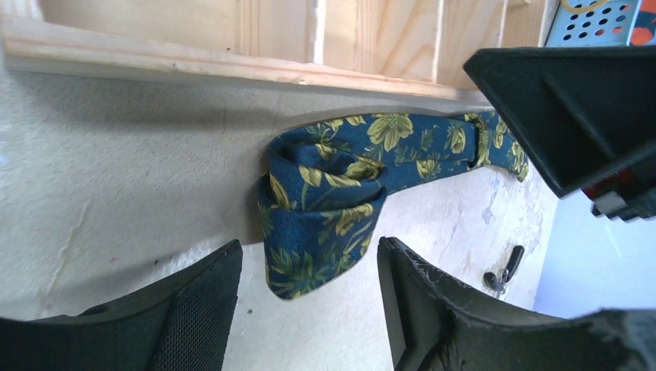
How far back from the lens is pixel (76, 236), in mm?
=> 119 mm
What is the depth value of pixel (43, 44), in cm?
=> 6.6 cm
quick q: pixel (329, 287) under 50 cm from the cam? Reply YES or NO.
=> YES
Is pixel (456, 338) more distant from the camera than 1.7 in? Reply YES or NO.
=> YES
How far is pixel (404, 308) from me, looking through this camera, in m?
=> 0.113 m
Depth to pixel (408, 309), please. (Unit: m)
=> 0.109 m
